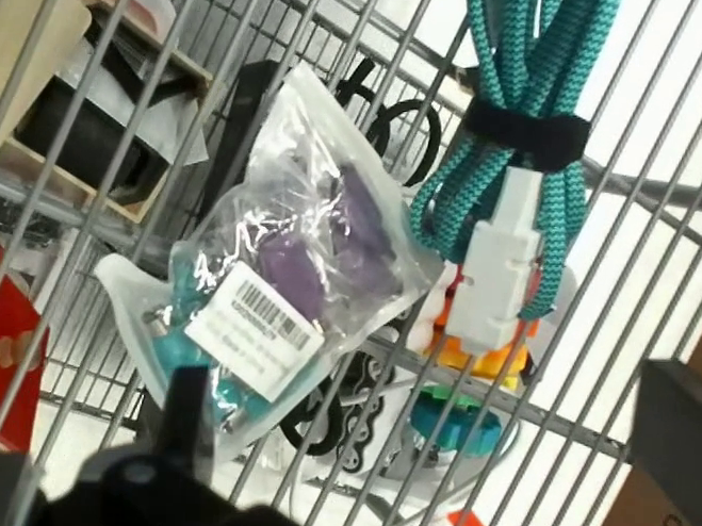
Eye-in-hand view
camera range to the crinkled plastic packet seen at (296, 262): 28.9 cm
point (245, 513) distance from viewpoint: 9.3 cm
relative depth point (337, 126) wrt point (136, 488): 20.1 cm
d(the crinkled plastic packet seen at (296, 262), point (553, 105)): 11.1 cm
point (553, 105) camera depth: 30.0 cm
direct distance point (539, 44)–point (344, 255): 10.4 cm
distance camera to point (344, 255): 30.8 cm
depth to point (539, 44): 29.5 cm
